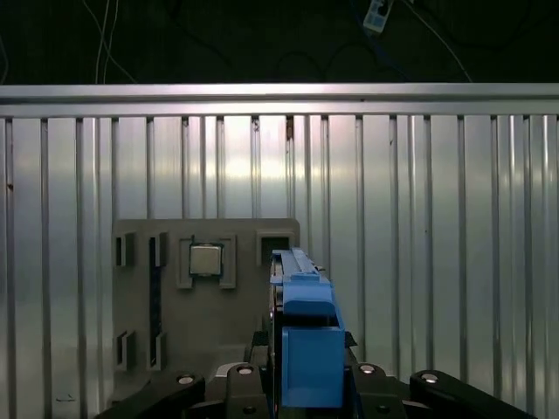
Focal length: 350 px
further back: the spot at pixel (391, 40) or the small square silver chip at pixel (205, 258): spot at pixel (391, 40)
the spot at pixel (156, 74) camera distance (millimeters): 1226
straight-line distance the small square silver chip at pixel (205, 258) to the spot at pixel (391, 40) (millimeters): 1206
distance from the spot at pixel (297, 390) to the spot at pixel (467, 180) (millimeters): 375
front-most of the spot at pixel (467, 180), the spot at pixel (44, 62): spot at pixel (467, 180)
